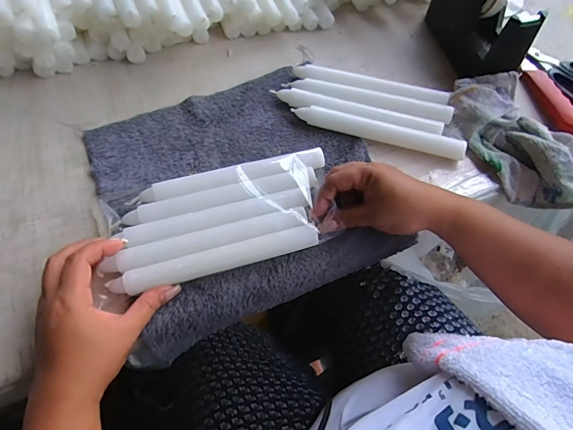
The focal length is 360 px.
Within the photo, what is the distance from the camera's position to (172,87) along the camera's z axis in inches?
19.05

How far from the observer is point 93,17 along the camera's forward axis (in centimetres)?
45.4

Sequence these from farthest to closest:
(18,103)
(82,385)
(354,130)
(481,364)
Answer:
(18,103)
(354,130)
(82,385)
(481,364)

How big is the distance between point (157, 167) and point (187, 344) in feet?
0.638

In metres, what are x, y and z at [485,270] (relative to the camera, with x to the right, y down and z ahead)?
(0.183, 0.051, 0.322)

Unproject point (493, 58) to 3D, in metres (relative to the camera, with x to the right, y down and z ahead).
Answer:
(0.254, -0.192, 0.429)

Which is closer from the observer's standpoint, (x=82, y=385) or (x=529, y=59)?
(x=82, y=385)

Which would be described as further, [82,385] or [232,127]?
[232,127]

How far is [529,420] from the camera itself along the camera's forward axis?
6.90 inches

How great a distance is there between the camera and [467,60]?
46.8 cm

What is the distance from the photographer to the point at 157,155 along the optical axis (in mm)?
426

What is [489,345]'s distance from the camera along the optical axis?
0.826 ft

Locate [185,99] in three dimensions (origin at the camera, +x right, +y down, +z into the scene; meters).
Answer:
(-0.126, -0.145, 0.468)

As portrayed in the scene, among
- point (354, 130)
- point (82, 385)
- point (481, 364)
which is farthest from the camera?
point (354, 130)

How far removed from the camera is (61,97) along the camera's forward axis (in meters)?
0.478

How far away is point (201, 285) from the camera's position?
0.352 m

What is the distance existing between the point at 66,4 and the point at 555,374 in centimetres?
58.8

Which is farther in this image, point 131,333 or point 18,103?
point 18,103

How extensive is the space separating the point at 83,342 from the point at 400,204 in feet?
0.919

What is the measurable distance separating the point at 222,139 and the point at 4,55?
0.945 feet

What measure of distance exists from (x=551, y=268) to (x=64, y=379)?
0.396 metres

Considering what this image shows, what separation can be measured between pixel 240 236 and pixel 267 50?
0.304m

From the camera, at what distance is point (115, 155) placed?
1.403ft
